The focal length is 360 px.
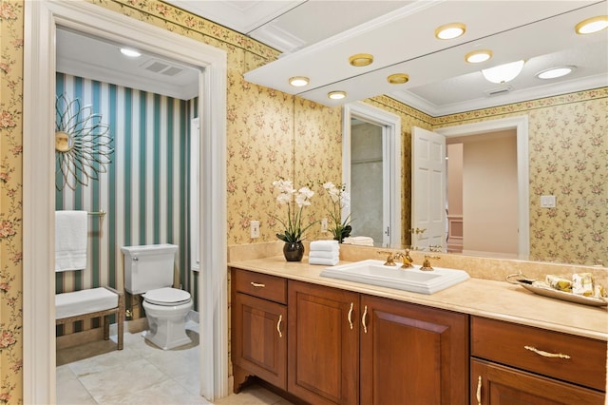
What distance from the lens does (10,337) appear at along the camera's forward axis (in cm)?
154

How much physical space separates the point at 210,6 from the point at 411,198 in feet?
5.57

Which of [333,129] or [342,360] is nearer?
[342,360]

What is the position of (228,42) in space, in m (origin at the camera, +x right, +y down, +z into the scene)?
(-0.49, -1.05, 2.33)

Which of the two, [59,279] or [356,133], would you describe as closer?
[356,133]

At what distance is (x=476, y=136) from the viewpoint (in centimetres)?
181

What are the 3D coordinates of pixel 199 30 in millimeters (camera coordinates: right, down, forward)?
(-638, -1051, 2188)

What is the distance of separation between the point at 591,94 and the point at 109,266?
3.74 m

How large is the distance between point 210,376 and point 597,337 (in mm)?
1990

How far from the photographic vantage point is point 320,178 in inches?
104

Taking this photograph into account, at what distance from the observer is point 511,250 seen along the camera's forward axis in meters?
1.73

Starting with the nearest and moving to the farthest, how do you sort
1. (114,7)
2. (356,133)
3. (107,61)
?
(114,7)
(356,133)
(107,61)

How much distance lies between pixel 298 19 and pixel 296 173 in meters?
1.04

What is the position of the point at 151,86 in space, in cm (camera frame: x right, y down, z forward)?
(-152, -116, 355)

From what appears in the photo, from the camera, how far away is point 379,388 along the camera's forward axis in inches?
61.8

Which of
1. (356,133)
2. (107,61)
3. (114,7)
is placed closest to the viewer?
(114,7)

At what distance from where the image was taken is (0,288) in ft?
4.99

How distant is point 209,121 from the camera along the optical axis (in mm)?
2211

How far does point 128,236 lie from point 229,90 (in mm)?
1996

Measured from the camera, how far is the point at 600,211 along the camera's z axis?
152 centimetres

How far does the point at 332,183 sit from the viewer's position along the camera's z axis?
2.58 m

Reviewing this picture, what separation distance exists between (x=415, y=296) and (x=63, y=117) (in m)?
3.24

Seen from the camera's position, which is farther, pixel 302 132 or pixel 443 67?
pixel 302 132
